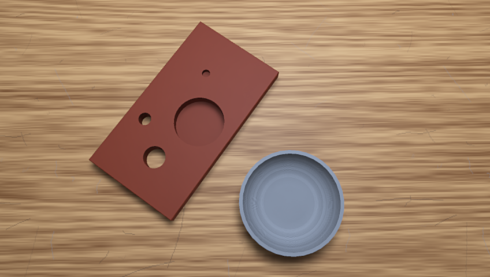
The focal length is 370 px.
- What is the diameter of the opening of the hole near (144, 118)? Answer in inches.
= 0.5
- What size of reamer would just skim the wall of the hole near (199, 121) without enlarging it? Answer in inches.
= 1.8
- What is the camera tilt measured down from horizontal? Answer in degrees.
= 77
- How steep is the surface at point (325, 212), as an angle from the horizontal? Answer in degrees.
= 40
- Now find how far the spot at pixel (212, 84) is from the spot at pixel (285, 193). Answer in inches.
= 4.7
